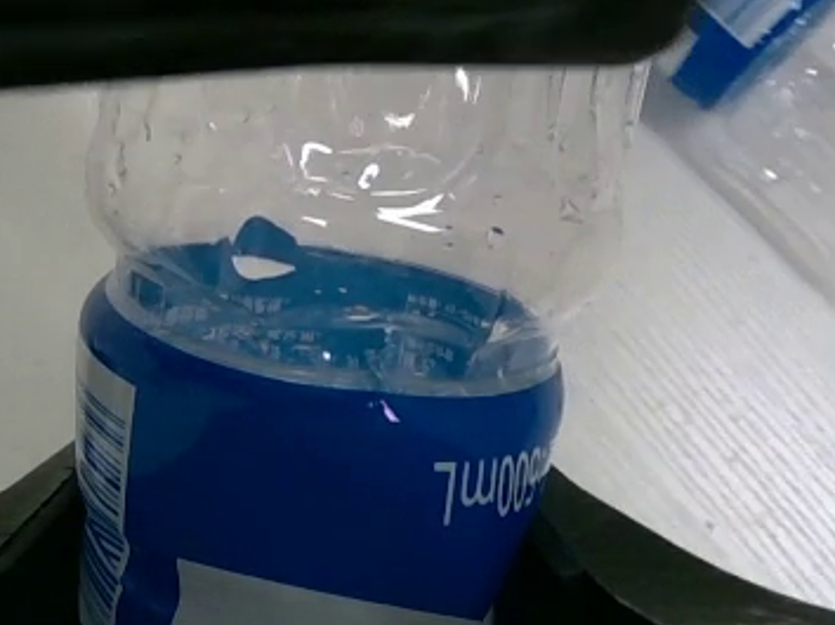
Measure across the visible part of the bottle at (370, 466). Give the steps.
Real span ≈ 4.9 cm
Endpoints: (79, 466), (546, 466)
Apparent span = 546 - 79 = 467 px
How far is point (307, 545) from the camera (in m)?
0.09
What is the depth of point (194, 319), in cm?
9.5
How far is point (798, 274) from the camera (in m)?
0.34
